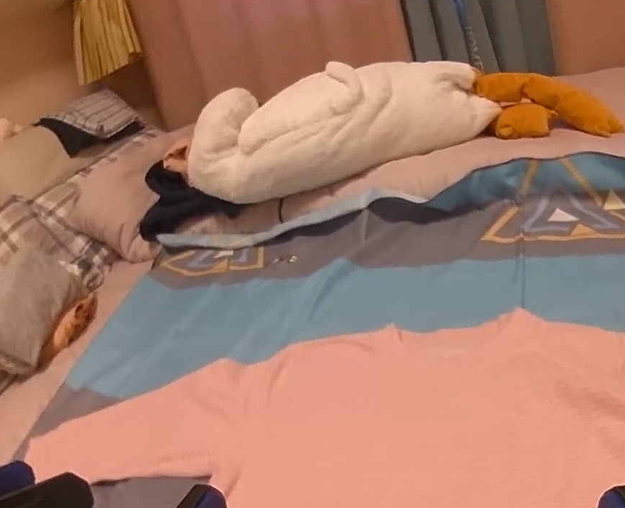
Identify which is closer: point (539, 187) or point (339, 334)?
point (339, 334)

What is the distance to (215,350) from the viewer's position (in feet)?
1.768

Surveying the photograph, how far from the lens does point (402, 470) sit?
0.942ft

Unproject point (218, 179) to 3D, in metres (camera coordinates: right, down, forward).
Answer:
(-0.167, -0.135, 0.776)

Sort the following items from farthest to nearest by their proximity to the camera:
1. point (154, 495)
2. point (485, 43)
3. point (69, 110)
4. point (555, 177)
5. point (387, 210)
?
point (69, 110) → point (485, 43) → point (387, 210) → point (555, 177) → point (154, 495)

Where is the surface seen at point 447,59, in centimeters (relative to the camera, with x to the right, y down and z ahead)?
(37.7, -62.8, 127.0)

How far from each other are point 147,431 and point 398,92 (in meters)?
0.631

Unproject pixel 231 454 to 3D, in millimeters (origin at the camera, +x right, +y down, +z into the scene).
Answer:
(-78, 170, 362)

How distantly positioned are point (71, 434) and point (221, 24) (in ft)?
4.771

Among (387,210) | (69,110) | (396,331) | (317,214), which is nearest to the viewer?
(396,331)

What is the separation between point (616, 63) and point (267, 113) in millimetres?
1054

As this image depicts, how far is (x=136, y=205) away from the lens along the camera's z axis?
1.019 metres

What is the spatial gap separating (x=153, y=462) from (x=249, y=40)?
147.0 centimetres

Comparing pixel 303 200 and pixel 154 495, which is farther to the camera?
pixel 303 200

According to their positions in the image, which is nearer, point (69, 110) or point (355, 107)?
point (355, 107)

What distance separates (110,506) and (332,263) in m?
0.397

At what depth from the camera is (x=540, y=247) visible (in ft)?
1.640

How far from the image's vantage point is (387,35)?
1.312 metres

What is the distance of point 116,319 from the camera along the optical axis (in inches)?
27.61

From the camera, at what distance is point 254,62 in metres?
1.527

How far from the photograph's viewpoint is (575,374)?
0.295 m

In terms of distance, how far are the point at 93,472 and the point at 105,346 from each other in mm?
265

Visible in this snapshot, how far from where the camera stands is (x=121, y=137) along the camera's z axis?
1.458 metres
